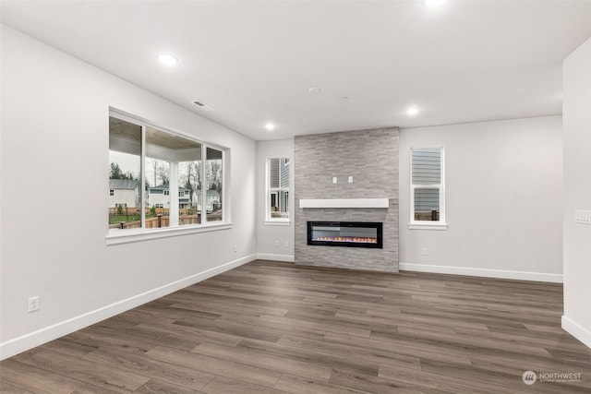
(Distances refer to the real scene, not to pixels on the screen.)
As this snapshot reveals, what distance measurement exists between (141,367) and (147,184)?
2.36 metres

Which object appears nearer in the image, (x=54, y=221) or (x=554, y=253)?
(x=54, y=221)

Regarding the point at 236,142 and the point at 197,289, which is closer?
the point at 197,289

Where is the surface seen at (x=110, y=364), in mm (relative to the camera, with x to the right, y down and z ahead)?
(-1433, 1294, 2191)

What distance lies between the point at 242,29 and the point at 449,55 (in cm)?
194

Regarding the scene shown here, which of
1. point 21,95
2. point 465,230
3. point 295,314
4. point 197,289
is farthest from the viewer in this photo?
point 465,230

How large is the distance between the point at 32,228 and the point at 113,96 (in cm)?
157

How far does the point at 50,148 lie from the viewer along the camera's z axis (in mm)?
2559

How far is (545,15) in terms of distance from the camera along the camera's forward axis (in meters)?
2.13

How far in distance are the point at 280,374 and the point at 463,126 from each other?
495 cm

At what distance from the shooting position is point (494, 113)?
441cm

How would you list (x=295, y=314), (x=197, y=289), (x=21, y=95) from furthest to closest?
(x=197, y=289), (x=295, y=314), (x=21, y=95)

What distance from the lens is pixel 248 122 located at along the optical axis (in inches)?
194

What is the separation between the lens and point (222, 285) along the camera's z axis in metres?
4.30

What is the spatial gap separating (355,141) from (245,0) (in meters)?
3.85

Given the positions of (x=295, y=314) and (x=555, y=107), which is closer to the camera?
(x=295, y=314)

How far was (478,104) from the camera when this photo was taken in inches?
159

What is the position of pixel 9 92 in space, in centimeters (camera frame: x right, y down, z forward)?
(-231, -84, 229)

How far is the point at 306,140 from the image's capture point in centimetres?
584

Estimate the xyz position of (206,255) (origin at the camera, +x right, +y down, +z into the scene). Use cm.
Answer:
(-148, 96, 469)

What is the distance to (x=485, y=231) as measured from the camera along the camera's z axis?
15.9 ft

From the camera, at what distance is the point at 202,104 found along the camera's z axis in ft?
13.3

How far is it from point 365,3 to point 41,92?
2.81m
